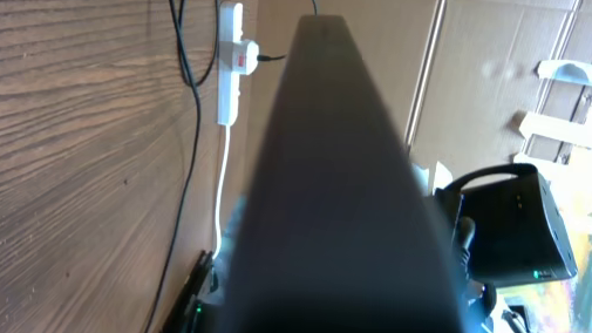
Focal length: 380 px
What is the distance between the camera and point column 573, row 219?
1076 mm
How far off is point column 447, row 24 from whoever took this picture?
906 mm
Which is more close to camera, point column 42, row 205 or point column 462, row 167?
point column 42, row 205
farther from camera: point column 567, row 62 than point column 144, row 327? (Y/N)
Y
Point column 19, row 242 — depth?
220 mm
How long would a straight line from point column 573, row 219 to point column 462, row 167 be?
365 mm
